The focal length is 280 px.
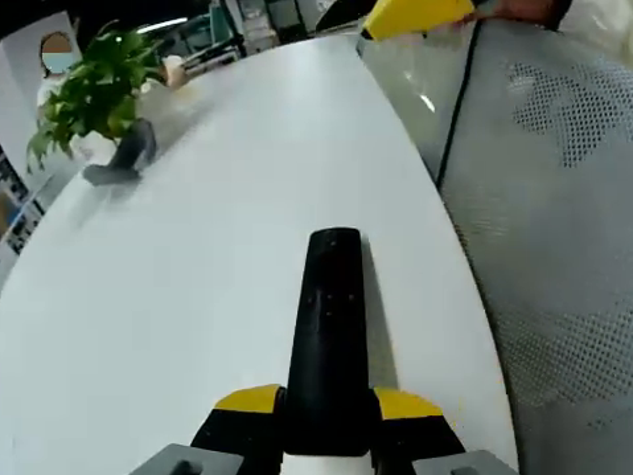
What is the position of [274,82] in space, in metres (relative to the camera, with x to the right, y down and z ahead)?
(-0.104, -0.366, 0.585)

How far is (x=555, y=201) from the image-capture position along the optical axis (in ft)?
0.375

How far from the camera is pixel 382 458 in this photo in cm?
5.7

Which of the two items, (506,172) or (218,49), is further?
(218,49)

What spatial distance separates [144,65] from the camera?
0.418 metres

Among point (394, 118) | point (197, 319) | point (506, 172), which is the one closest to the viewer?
point (506, 172)

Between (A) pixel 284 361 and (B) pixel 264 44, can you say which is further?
(B) pixel 264 44

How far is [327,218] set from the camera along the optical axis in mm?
229

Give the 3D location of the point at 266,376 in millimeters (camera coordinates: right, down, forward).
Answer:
(-31, 84, 153)

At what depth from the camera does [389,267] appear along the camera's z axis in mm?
183

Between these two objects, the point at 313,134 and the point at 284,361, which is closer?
the point at 284,361

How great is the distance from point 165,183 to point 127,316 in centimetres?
22.3

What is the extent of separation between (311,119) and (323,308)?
0.316 metres

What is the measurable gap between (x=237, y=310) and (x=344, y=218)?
109 mm

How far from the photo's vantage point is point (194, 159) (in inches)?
15.41

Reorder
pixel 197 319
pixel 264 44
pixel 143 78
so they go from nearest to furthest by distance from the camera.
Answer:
pixel 197 319 → pixel 143 78 → pixel 264 44

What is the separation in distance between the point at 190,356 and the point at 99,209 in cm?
41.8

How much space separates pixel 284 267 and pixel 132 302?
16.2 cm

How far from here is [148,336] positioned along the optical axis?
0.194 metres

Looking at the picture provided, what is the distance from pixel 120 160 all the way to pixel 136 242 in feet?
0.932

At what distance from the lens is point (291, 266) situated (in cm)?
20.5

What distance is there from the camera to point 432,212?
8.08 inches

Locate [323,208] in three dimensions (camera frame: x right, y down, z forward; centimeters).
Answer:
(0.6, -2.5, 23.9)
